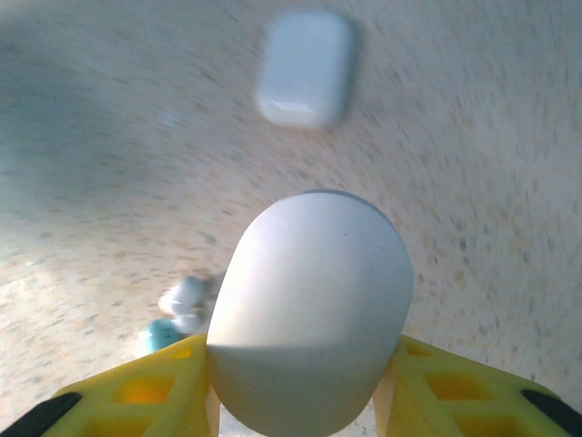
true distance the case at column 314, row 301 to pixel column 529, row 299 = 13.6 centimetres
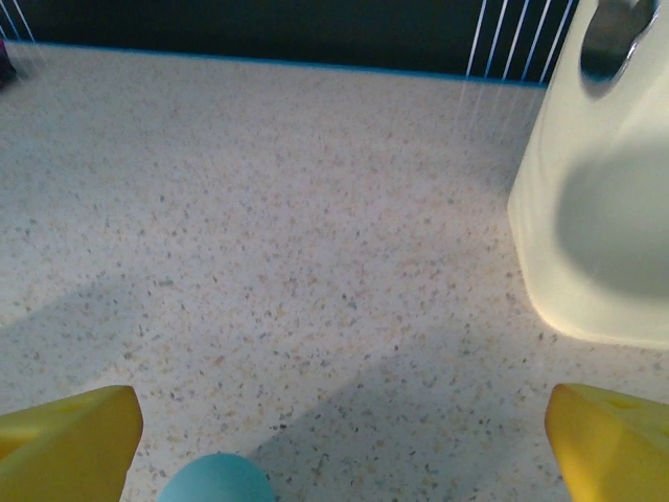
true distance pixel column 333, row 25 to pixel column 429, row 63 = 10.5 centimetres
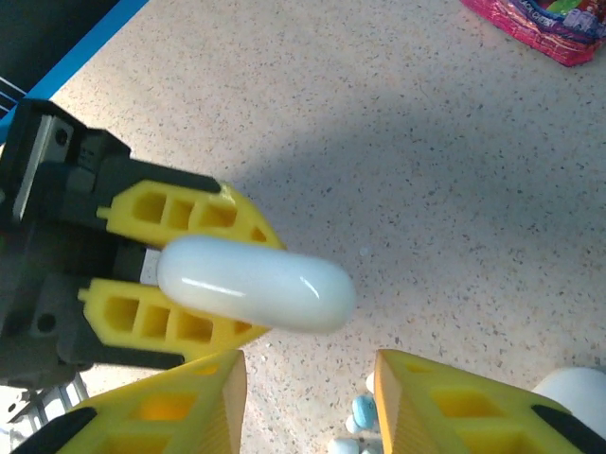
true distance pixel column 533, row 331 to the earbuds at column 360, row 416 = 13.1 centimetres
